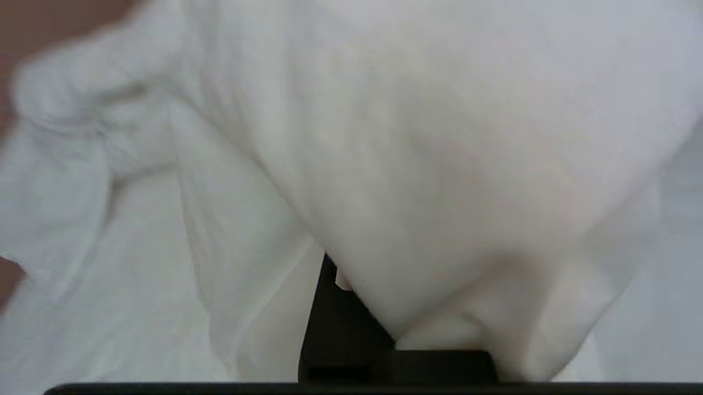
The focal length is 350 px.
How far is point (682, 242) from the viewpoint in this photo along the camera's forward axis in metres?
0.26

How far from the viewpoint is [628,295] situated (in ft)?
0.86

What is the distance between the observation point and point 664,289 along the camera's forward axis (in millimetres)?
255

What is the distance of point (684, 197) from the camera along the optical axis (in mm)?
274

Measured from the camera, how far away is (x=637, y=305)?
0.846 feet

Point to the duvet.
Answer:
[439,164]

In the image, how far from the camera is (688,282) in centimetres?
25.1

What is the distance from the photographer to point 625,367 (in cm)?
24.6
